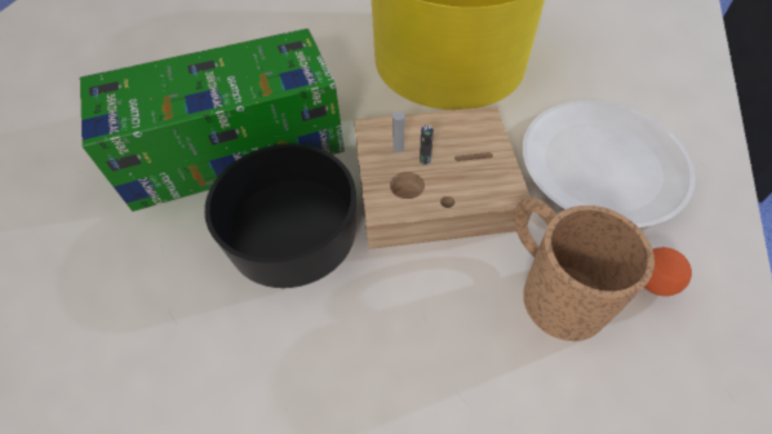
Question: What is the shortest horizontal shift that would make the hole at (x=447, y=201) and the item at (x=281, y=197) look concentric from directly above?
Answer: 0.136 metres

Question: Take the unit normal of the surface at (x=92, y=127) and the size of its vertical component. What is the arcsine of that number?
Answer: 90 degrees

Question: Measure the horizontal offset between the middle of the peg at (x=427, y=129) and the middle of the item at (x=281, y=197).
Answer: 0.130 metres

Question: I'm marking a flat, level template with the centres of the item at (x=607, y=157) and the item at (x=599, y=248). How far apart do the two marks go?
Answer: 0.160 metres

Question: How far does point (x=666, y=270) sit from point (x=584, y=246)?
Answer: 0.064 metres

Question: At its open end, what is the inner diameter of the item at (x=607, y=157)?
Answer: 0.156 metres

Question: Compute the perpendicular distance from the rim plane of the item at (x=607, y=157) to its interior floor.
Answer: 0.010 metres

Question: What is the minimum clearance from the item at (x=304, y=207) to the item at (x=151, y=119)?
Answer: 0.013 metres

